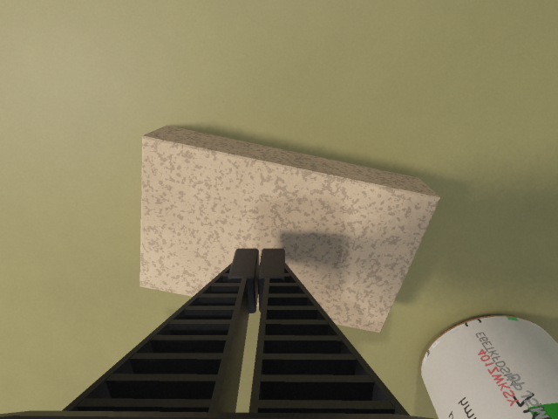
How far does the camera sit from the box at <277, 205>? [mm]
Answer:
Approx. 128 mm.
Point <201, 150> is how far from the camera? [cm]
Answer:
Approx. 12.0 cm.
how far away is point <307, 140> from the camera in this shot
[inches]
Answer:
Approx. 5.6 in.
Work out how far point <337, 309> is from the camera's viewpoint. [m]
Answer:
Approx. 0.147 m.
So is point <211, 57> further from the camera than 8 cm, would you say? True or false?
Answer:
True.
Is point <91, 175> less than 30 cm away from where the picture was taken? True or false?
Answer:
True.
